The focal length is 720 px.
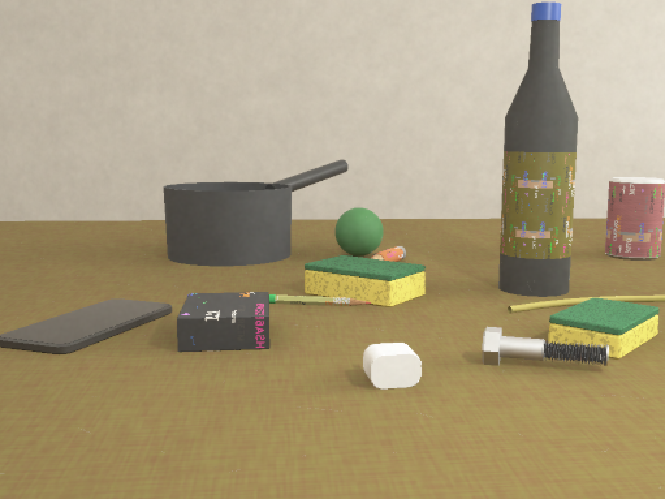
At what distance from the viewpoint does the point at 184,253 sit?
936 millimetres

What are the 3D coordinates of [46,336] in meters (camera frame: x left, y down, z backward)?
(0.222, 0.068, -0.578)

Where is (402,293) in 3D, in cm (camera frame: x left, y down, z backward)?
(-7.0, 4.4, -71.5)

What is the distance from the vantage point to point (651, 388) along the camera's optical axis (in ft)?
1.550

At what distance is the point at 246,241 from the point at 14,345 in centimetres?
38.7

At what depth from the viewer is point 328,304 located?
708 millimetres

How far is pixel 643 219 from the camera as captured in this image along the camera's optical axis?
3.121ft

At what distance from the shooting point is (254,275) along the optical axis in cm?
86.3

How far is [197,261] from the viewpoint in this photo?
3.045 feet

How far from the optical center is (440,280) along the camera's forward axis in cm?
83.1

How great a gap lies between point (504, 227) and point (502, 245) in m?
0.020

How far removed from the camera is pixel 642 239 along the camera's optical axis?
3.135 feet

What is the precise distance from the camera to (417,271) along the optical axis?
734 millimetres

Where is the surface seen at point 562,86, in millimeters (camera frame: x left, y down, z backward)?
(-237, -168, -732)
